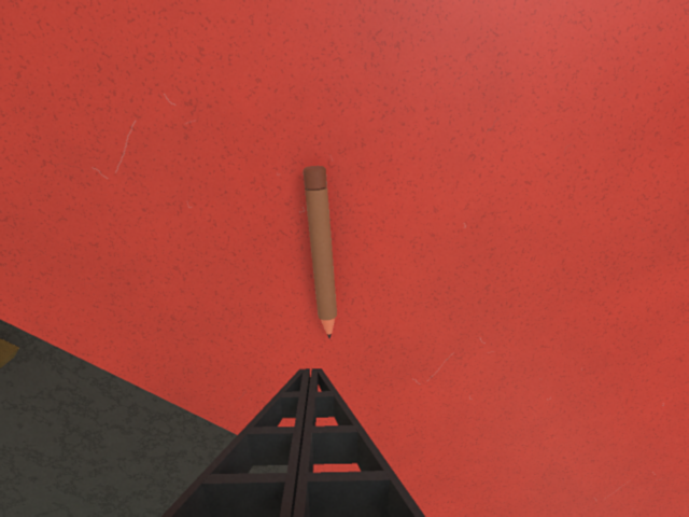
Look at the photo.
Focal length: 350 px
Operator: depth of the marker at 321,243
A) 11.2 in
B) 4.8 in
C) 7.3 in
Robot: C)
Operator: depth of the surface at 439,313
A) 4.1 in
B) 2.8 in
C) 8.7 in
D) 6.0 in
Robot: C)
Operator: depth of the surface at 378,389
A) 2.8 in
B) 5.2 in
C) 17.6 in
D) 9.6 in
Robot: D)
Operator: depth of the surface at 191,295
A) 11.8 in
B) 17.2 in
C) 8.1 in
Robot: C)
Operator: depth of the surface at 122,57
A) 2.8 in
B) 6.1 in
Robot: B)
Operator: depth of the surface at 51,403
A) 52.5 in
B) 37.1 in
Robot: A)
